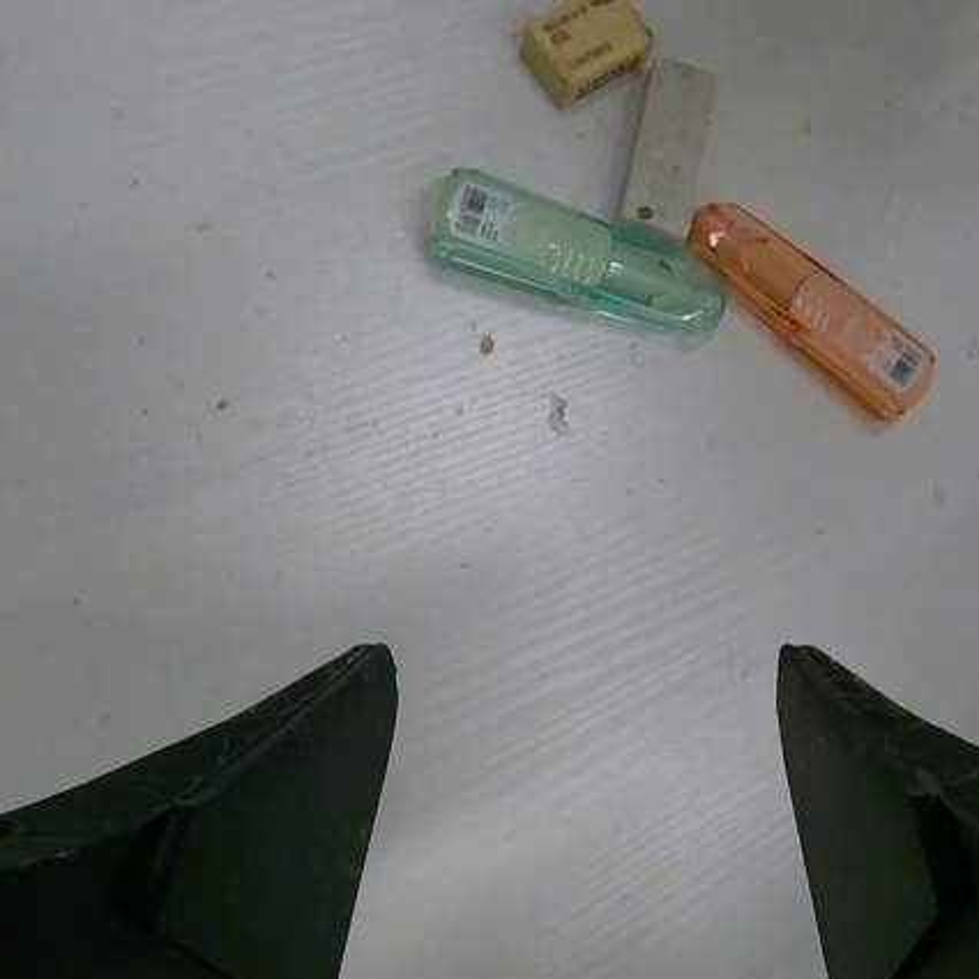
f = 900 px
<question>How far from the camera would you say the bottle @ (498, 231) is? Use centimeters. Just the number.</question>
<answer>24.0</answer>
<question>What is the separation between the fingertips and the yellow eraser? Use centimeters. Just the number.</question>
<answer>19.5</answer>
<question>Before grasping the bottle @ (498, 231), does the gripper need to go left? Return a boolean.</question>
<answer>true</answer>
